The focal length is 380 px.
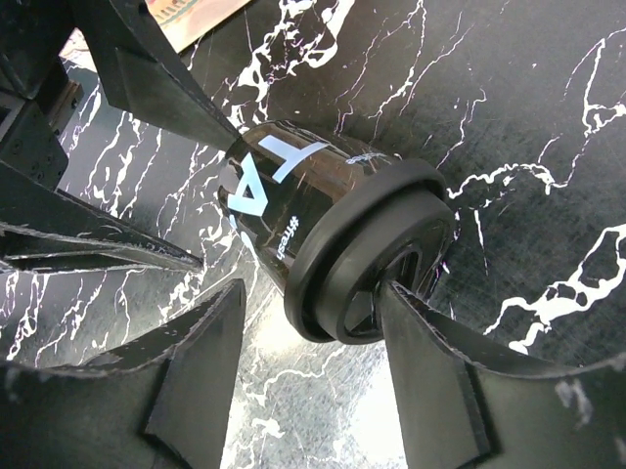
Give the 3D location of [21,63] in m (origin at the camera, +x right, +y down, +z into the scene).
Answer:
(-0.107, -0.063, 0.137)

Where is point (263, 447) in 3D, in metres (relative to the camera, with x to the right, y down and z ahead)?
(-0.035, 0.137, 0.248)

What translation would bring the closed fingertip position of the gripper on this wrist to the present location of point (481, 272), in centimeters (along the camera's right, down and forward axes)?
(8.3, -0.3, 3.8)

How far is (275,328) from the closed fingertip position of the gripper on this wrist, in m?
0.106

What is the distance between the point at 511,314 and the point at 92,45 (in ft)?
0.752

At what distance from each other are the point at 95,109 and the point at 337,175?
11.81 inches

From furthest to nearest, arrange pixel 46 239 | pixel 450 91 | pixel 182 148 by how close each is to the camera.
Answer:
pixel 182 148 → pixel 450 91 → pixel 46 239

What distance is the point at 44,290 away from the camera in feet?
1.230

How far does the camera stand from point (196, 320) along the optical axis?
0.330 feet

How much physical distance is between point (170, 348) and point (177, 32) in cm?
26.4

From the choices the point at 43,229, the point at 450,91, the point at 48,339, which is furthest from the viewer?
the point at 48,339

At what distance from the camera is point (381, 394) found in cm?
21.1

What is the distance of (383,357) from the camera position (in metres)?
0.211

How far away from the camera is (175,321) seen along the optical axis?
101 millimetres

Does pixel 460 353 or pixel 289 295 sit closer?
pixel 460 353

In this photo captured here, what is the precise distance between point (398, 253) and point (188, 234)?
0.631 ft

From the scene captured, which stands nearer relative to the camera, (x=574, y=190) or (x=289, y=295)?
(x=289, y=295)

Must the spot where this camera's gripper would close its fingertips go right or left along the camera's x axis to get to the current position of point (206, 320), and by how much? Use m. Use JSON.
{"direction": "left", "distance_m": 0.027}

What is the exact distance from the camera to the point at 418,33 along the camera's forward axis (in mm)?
204

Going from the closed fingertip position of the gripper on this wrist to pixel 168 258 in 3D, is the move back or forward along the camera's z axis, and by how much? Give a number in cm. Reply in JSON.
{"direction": "forward", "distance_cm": 2.5}

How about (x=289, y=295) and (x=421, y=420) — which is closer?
(x=421, y=420)

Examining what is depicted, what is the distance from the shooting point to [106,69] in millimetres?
183

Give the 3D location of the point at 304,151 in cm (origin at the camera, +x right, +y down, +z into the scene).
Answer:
(-0.5, -3.6, 15.7)

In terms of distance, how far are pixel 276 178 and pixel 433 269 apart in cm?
8.5

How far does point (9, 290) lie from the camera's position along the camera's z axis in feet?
1.342

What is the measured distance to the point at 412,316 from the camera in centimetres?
10.4

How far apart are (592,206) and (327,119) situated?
143 mm
